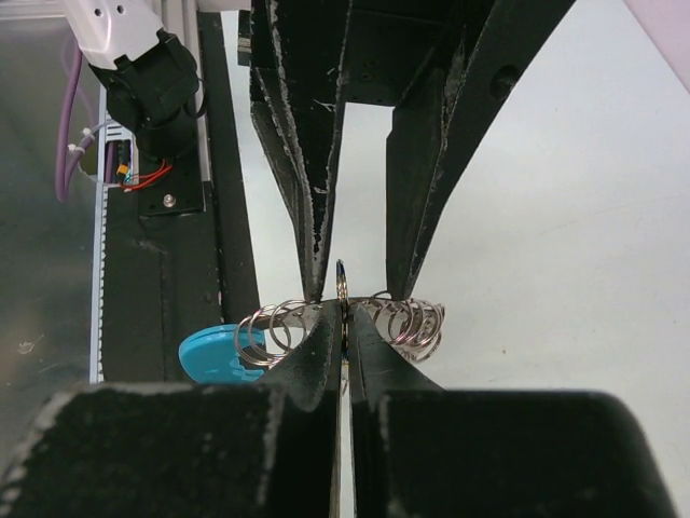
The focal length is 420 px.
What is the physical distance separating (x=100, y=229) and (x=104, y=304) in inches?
3.63

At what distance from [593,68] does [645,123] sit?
4.74 inches

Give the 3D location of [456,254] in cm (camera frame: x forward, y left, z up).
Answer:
(49.5, -12.5, 0.8)

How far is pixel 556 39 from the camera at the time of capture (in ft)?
2.223

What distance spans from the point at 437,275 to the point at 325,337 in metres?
0.389

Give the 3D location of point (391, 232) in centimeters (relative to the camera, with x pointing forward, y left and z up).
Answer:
(16.5, -1.6, 1.1)

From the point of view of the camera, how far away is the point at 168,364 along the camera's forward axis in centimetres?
41.7

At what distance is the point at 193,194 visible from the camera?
0.491m

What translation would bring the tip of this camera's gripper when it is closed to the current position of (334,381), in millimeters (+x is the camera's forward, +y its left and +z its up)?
(-69, 2, -6)

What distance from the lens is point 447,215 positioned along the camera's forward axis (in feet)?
1.698

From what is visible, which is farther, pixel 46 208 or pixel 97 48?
pixel 46 208

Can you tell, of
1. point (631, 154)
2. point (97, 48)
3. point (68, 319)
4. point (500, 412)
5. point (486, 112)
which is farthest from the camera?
point (631, 154)

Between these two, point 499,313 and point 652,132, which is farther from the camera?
point 652,132

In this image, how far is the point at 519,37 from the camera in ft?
0.355

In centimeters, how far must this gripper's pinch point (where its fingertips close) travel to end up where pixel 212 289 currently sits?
33.7

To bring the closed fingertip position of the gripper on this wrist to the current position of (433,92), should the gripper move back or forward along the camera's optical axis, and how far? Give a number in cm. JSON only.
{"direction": "back", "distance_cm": 1.8}

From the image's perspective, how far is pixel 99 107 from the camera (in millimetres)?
543

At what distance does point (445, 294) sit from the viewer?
0.473 metres

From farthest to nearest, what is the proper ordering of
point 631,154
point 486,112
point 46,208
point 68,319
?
point 631,154 > point 46,208 > point 68,319 > point 486,112

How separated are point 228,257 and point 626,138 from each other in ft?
1.884

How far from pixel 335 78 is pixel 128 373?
40.0cm

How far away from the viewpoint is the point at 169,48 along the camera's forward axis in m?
0.404

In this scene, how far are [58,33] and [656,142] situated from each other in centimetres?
86.4

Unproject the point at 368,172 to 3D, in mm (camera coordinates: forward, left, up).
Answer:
(534, -23, 113)

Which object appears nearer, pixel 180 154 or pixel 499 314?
pixel 499 314

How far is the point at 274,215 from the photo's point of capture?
499 mm

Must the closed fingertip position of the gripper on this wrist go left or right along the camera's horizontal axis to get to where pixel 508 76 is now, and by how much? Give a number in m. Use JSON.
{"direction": "right", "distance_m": 0.045}
